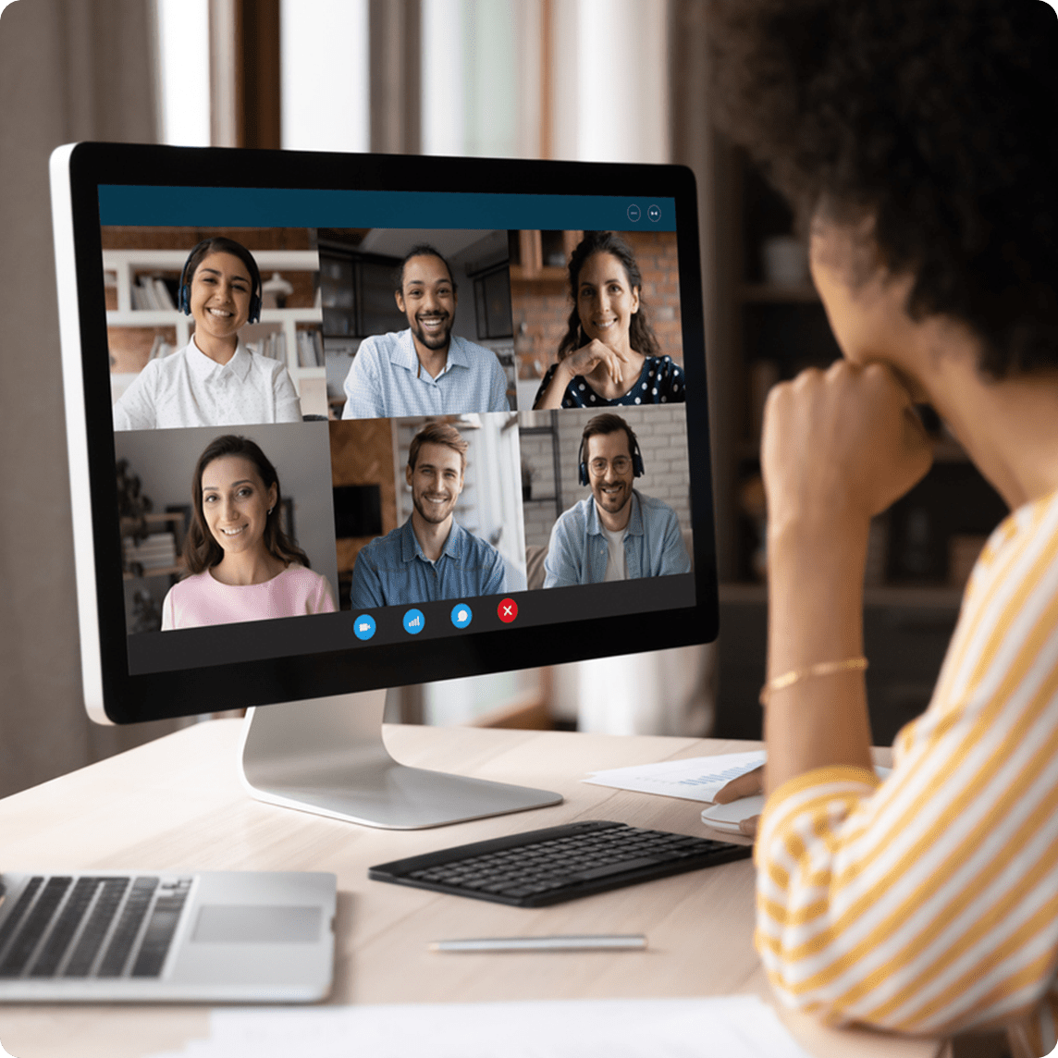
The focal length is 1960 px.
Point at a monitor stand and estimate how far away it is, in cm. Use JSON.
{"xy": [360, 769], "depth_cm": 146.4}
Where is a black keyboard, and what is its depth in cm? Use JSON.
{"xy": [558, 862], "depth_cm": 123.3}
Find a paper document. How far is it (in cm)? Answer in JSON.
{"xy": [682, 776], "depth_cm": 149.0}
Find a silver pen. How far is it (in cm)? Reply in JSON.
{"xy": [547, 944], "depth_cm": 110.8}
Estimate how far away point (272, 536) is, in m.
1.310
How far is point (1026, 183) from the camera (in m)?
1.031
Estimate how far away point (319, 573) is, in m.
1.334
